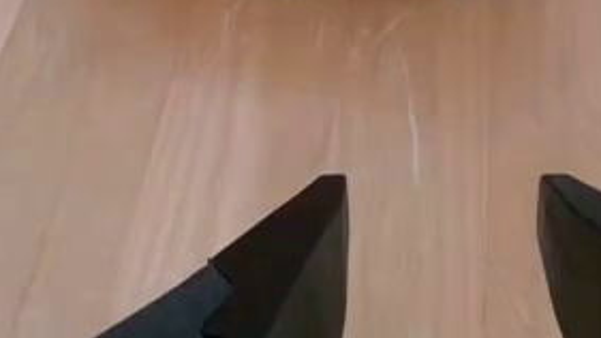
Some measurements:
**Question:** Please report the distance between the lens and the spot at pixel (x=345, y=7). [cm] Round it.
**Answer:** 21

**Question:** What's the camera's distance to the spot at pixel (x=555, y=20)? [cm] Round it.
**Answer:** 22

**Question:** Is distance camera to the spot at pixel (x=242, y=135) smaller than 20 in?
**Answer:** yes

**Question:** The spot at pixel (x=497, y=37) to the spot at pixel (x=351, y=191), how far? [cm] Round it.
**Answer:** 7

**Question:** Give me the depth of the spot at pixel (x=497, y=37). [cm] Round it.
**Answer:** 21

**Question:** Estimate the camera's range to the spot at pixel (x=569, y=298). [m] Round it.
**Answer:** 0.09

